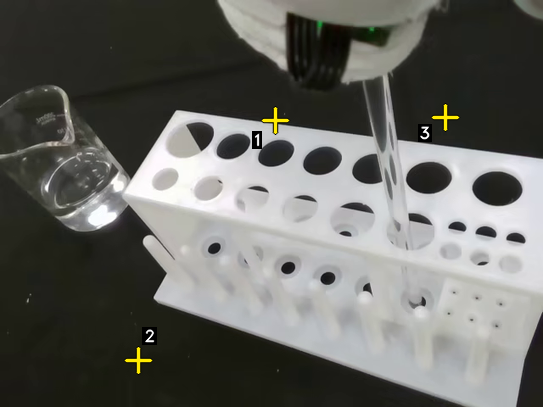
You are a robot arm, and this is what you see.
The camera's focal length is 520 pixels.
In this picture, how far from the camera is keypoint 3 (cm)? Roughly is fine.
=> Around 39 centimeters.
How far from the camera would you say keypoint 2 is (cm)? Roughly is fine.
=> Close to 34 centimeters.
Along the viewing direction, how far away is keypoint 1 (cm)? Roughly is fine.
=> 44 centimeters from the camera.
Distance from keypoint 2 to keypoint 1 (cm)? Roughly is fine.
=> approx 22 centimeters
